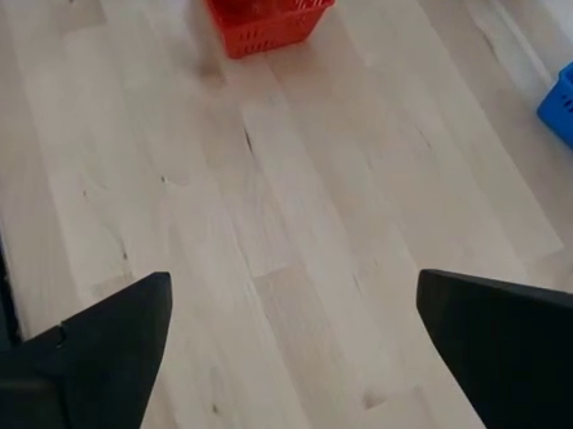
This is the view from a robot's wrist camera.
point column 145, row 402 range from camera - 9 cm.
point column 97, row 111 camera distance - 39 cm.
estimated depth of point column 326, row 321 - 35 cm.
nearer item, point column 194, row 44 vs point column 4, row 326 - Point column 4, row 326.
depth to point column 523, row 186 - 42 cm.
measured depth of point column 48, row 44 - 41 cm.
point column 326, row 321 to point column 4, row 326 dist - 26 cm.
